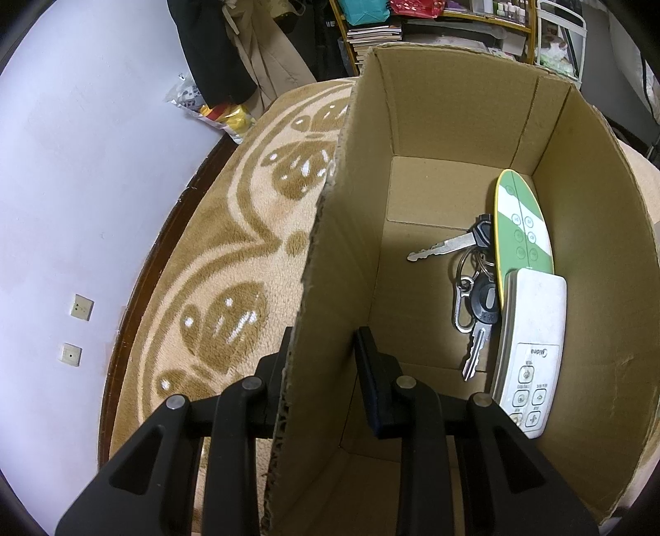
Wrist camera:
Say the depth of the spot at pixel [535, 186].
Answer:
15.9 cm
Quick one: depth of the spot at pixel [329, 222]?
Answer:
8.1 cm
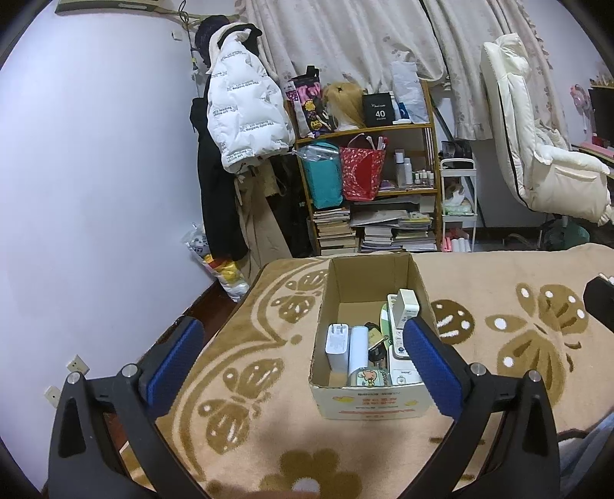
Say the depth of the spot at pixel [273, 228].
Answer:
122.8 cm
Quick one: depth of the spot at pixel [189, 141]?
Answer:
115.2 cm
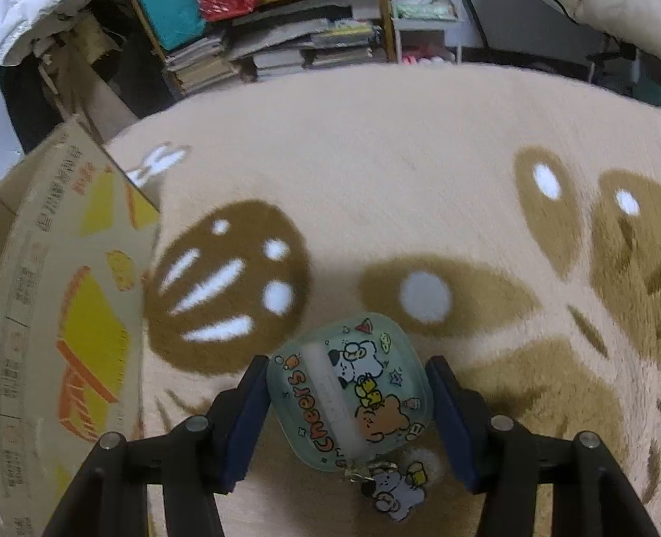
Say the depth of the spot at pixel [331, 444].
Answer:
9.3 cm
Quick one: depth of the spot at pixel [265, 173]?
Answer:
21.7 cm
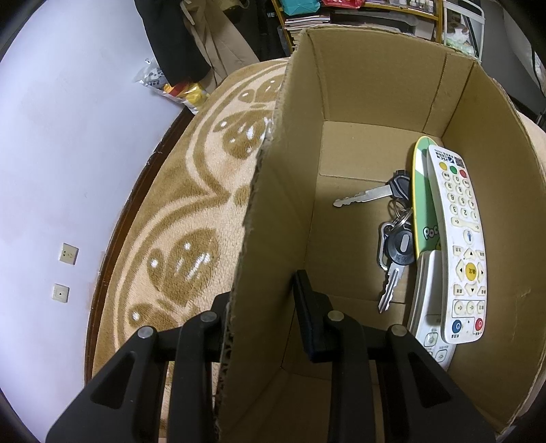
Say the depth of the spot at pixel [409, 200].
Answer:
14.4 cm
Quick one: depth of the spot at pixel [350, 133]?
Answer:
18.5 cm
